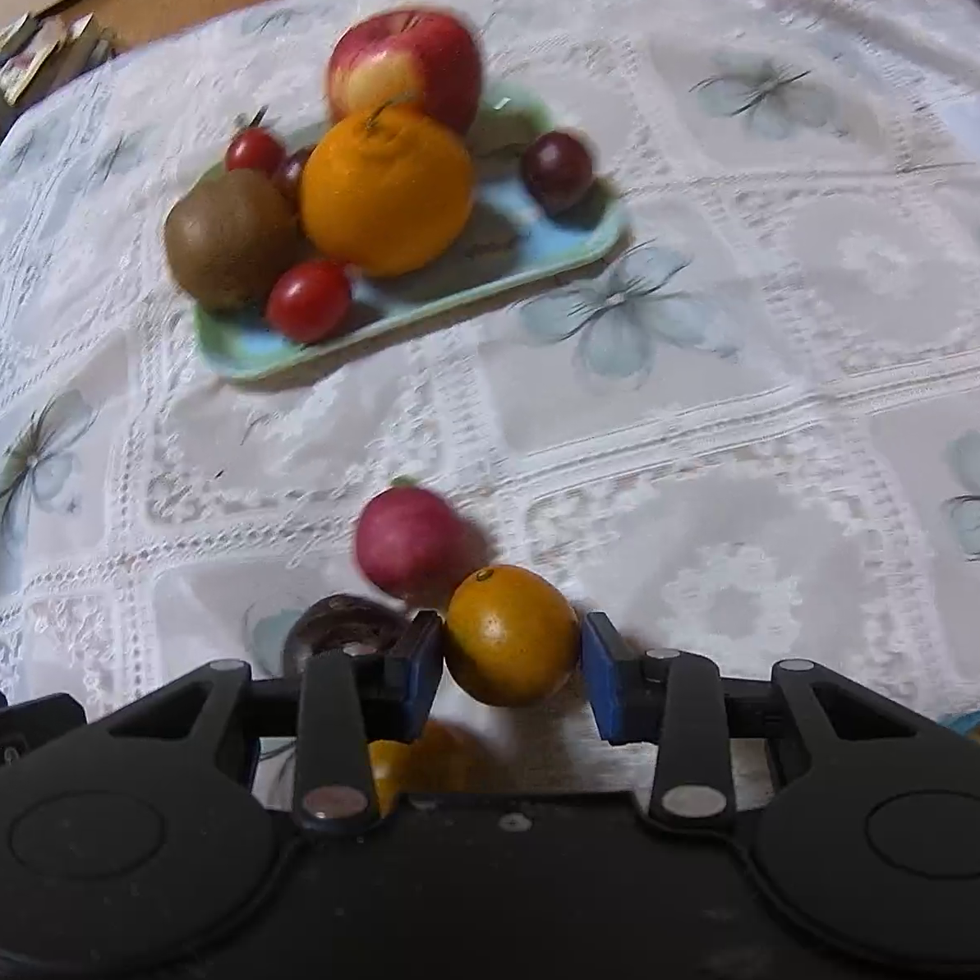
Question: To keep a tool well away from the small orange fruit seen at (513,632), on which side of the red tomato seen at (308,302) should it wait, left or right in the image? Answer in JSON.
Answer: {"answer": "left"}

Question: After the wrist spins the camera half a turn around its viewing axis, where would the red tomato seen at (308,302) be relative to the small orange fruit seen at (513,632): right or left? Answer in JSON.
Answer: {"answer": "right"}

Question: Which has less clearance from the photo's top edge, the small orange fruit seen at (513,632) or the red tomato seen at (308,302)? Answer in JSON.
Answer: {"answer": "the red tomato"}

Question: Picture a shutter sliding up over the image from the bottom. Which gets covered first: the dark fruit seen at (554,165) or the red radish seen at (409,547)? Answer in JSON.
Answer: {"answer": "the red radish"}

